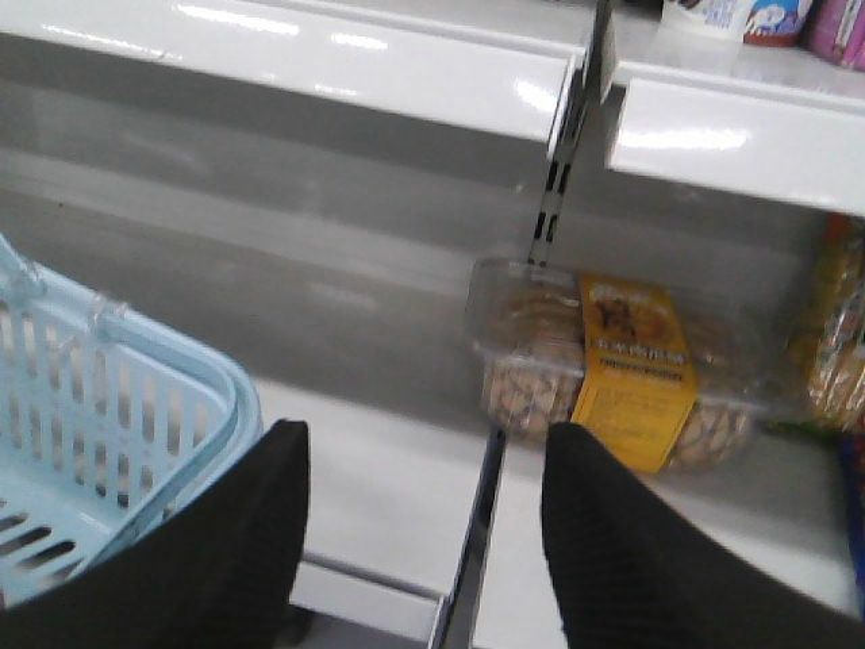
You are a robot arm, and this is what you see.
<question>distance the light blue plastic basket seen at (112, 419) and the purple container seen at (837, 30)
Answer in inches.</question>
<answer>16.4 in</answer>
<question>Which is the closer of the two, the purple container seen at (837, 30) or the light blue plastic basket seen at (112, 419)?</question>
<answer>The purple container</answer>
